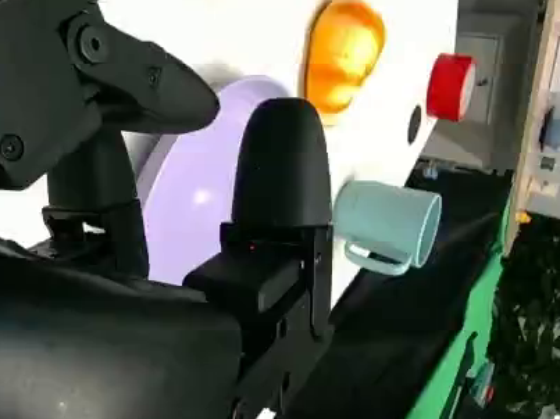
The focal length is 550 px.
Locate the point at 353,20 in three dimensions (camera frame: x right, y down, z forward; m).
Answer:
(0.057, -0.149, 0.428)

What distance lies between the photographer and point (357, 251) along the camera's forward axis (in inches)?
25.76

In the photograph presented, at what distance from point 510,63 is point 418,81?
1.746 metres

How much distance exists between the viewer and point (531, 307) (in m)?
3.729

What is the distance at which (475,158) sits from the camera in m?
2.552

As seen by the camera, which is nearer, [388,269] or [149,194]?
[149,194]

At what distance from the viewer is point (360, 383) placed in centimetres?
92.4

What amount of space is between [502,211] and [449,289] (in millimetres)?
247

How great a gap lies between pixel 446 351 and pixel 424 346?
39 mm

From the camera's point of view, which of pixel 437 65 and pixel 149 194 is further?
pixel 437 65

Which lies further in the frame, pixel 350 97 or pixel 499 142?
pixel 499 142

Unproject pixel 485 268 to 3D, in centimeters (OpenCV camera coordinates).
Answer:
(40.8, 11.8, 110.7)

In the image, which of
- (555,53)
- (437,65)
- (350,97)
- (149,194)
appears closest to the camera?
(149,194)

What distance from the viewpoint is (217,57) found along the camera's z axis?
0.331 metres

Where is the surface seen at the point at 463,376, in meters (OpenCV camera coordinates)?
(0.390, 0.358, 1.186)

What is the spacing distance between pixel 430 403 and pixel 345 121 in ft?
2.049

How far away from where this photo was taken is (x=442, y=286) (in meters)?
1.067

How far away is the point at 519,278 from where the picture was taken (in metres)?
3.728

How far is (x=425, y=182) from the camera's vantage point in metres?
1.236

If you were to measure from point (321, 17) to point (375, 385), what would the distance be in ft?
2.224

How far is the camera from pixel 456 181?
1233mm

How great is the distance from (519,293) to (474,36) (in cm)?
209.9

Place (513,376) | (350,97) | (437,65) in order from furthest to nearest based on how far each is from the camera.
(513,376)
(437,65)
(350,97)
